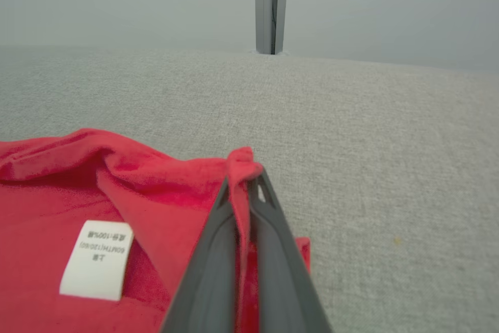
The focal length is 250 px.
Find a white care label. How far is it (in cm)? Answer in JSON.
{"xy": [93, 276], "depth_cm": 10.1}
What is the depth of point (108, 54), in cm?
31.6
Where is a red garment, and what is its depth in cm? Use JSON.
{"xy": [16, 192], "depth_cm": 13.7}
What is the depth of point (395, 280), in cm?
11.2
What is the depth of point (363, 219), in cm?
13.3
